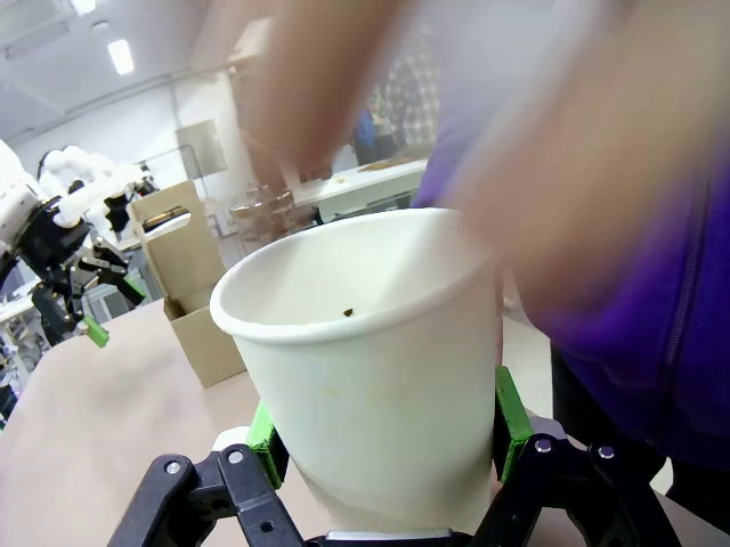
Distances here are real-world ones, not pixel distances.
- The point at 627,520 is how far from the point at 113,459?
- Around 444 mm
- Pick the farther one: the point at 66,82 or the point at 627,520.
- The point at 66,82
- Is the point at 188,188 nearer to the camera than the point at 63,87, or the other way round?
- The point at 188,188
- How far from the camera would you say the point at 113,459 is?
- Around 348 mm
